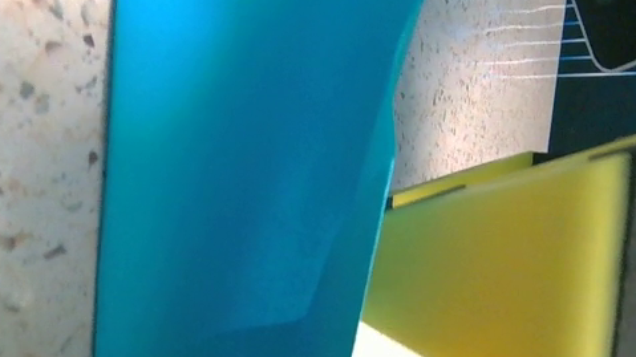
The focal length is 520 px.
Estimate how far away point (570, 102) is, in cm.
54.3
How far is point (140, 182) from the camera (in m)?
0.077
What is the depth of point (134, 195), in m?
0.077
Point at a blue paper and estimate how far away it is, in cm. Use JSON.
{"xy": [260, 39], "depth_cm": 8.9}
